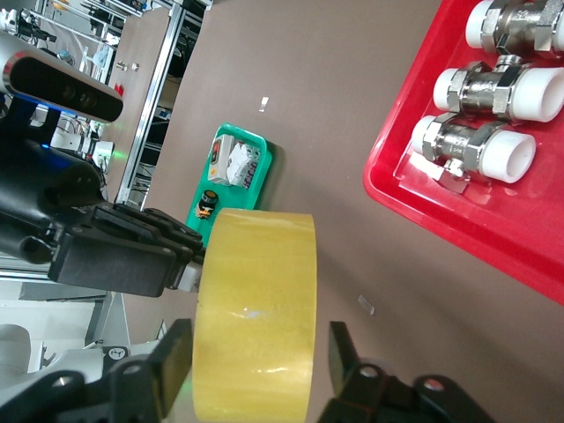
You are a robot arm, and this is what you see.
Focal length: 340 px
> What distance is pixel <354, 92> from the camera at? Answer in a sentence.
Seen from the camera, pixel <354, 92> lies at a depth of 503 millimeters.
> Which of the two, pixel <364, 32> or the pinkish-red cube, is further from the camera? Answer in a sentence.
I can't spot any pinkish-red cube.
